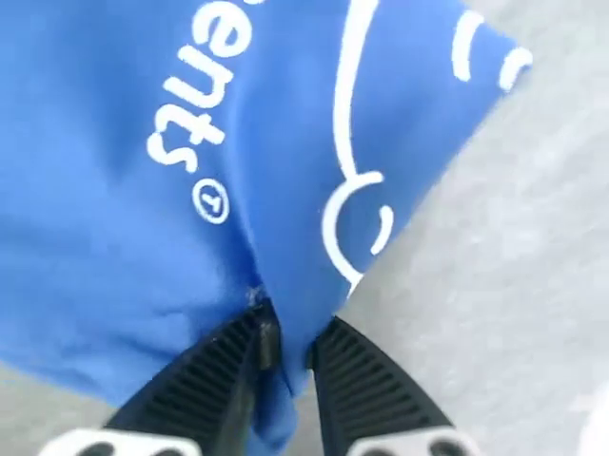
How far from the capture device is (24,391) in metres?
0.149

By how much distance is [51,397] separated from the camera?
0.154 meters

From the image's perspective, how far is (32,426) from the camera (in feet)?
0.507

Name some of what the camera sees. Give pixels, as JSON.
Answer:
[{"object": "blue shirt", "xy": [161, 189]}]

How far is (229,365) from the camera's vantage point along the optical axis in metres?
0.094

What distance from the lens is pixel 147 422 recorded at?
7.5 cm

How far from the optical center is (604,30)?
190 millimetres

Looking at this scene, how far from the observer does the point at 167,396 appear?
8.2cm
